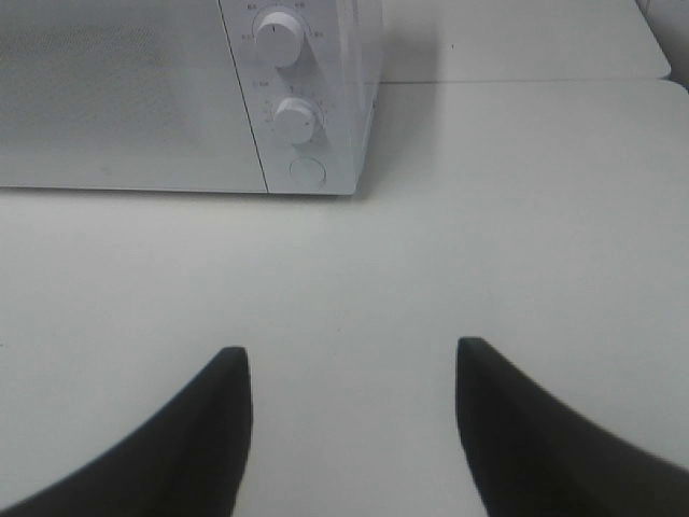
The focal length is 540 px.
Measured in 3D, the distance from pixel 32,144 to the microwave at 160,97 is 16.5 cm.
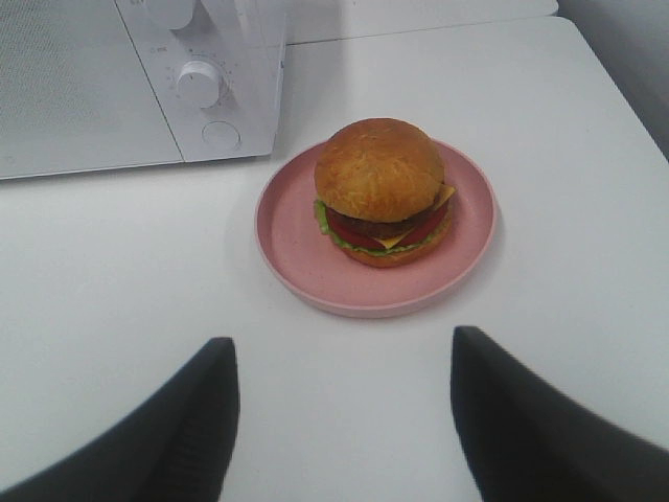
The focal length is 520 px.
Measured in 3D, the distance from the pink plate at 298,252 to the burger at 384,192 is 11.6 cm.
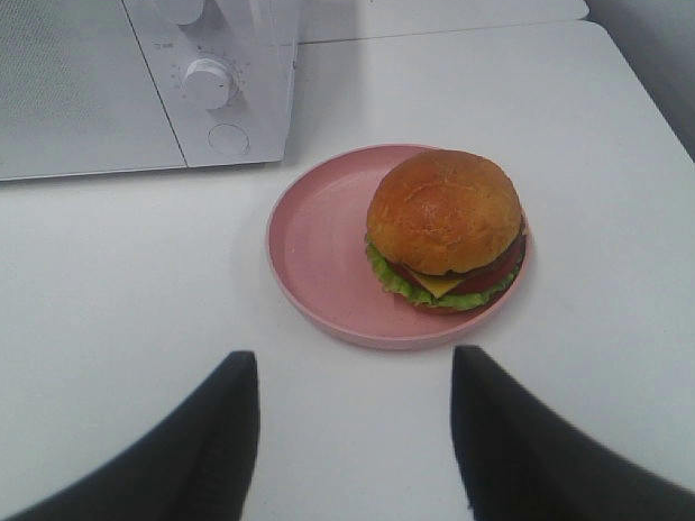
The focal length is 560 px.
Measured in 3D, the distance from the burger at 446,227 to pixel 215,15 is 23.8 cm.
